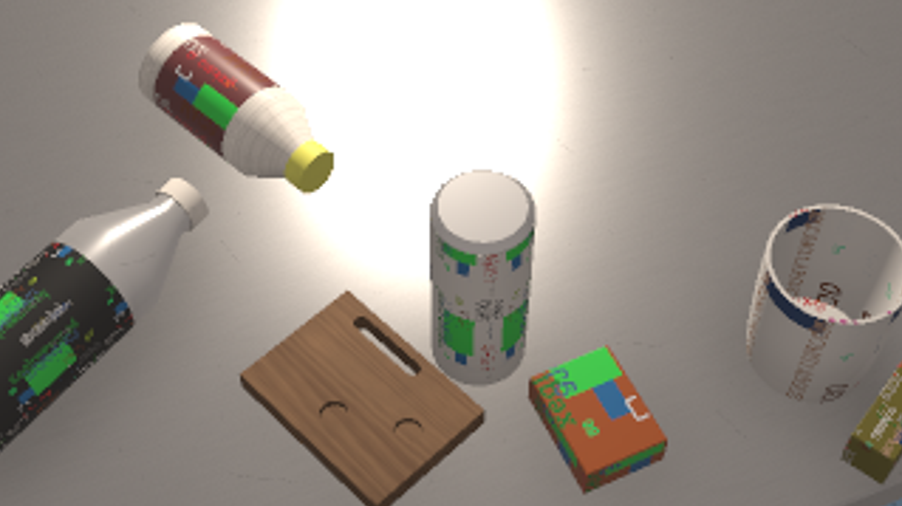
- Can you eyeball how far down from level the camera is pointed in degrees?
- 54 deg
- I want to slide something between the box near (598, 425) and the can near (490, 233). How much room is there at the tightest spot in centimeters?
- 1.5 centimeters
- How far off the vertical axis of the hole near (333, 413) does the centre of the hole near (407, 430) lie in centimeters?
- 4.2 centimeters
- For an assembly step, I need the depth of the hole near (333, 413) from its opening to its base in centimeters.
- 0.5 centimeters
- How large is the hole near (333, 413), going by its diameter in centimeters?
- 1.5 centimeters
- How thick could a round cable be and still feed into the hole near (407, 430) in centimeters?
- 1.5 centimeters
